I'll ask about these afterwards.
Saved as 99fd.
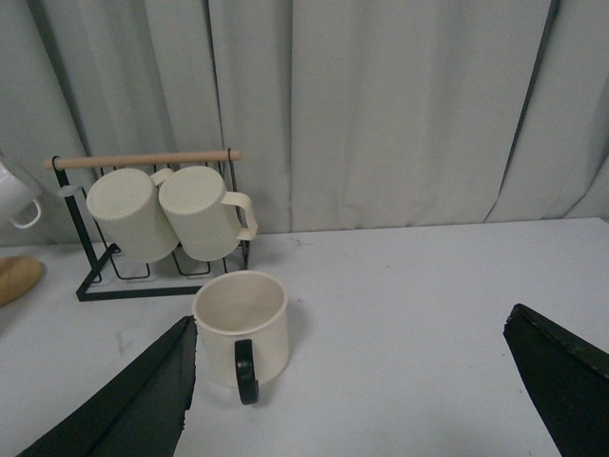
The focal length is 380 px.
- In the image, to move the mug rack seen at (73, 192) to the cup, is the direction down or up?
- Down
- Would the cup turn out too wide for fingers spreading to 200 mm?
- No
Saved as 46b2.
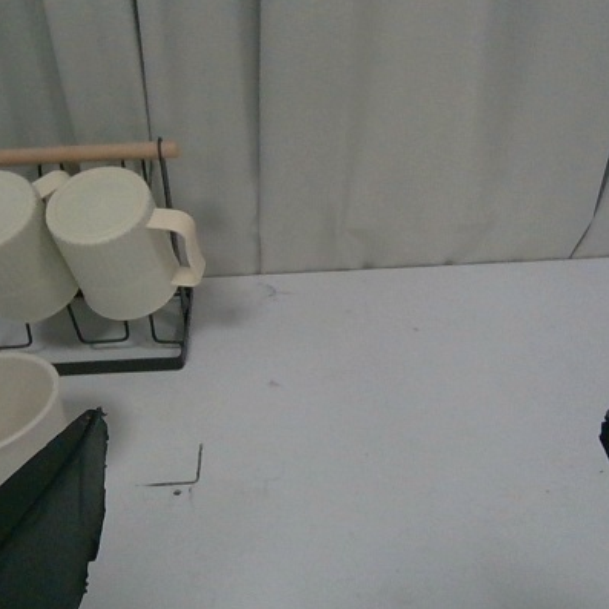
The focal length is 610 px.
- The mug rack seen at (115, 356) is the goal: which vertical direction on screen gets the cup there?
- Down
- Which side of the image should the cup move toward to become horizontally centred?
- Right
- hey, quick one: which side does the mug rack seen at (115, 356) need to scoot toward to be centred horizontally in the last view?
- Right
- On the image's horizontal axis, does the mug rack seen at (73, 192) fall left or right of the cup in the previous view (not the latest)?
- Left
